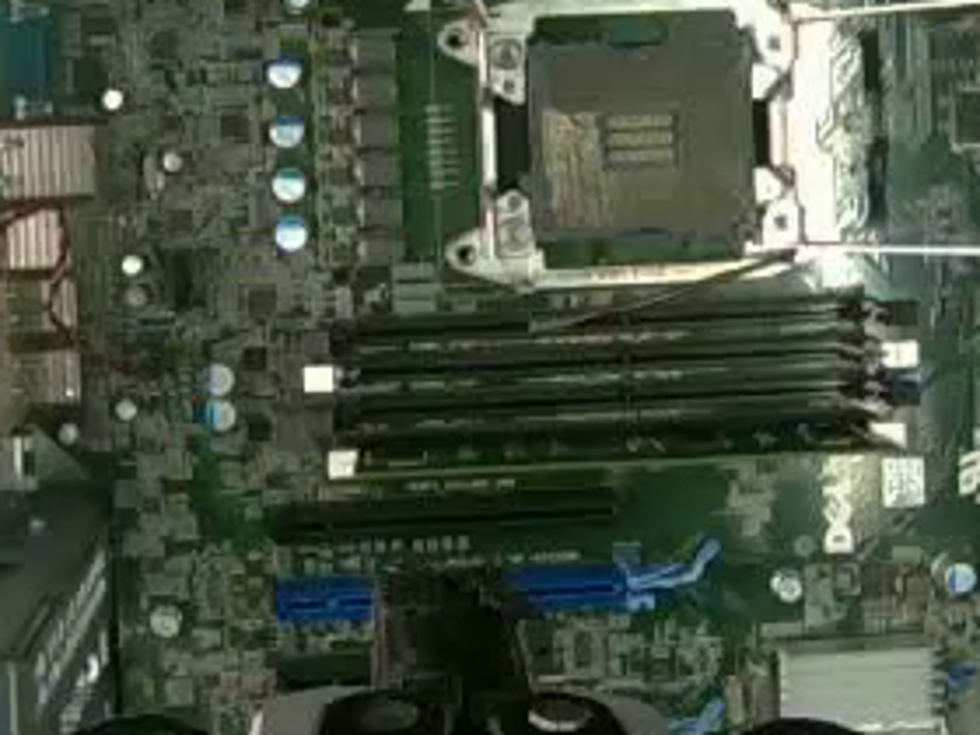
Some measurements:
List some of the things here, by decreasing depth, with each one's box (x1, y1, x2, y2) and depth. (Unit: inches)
1. blue plastic part: [508, 564, 651, 612], 14.2 in
2. blue plastic part: [273, 574, 374, 626], 14.2 in

